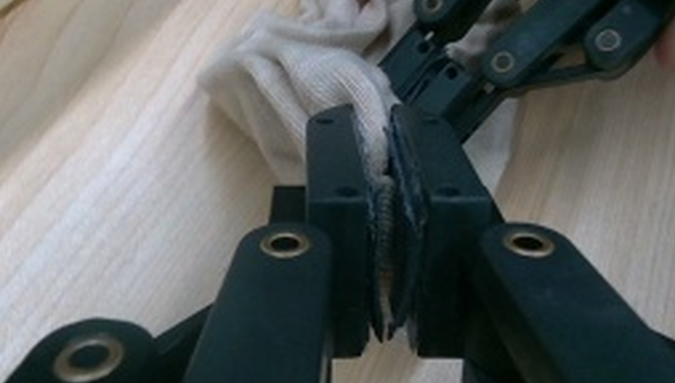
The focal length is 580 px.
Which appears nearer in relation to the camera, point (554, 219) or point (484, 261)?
point (484, 261)

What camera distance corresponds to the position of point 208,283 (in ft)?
0.476

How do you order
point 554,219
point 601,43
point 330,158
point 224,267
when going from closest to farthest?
1. point 330,158
2. point 601,43
3. point 224,267
4. point 554,219

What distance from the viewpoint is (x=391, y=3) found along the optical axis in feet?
0.578

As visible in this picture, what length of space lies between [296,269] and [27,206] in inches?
4.38

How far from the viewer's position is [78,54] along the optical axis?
177 mm

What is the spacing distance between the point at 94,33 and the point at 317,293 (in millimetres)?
154

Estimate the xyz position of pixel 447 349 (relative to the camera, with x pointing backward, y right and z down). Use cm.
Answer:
(-8.4, 1.6, 2.3)

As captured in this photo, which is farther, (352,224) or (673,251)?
(673,251)

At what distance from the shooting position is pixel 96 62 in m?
0.177

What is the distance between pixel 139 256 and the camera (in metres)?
0.146

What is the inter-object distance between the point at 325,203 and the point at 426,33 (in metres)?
0.087

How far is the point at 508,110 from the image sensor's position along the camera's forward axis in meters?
0.179

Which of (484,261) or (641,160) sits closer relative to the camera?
(484,261)

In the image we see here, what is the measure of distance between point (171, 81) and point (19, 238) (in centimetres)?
6.3

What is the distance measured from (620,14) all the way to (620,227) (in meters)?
0.073

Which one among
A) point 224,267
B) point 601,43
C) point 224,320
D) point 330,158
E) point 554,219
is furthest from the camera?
point 554,219

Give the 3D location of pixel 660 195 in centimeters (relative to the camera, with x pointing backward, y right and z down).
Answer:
(-18.0, 10.1, 0.1)

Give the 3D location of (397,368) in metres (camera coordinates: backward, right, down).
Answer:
(-0.141, 0.014, 0.042)

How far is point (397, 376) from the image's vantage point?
0.459 ft

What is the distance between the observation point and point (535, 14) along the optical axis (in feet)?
0.433

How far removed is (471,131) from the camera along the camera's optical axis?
5.87 inches

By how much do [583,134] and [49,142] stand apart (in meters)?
0.164
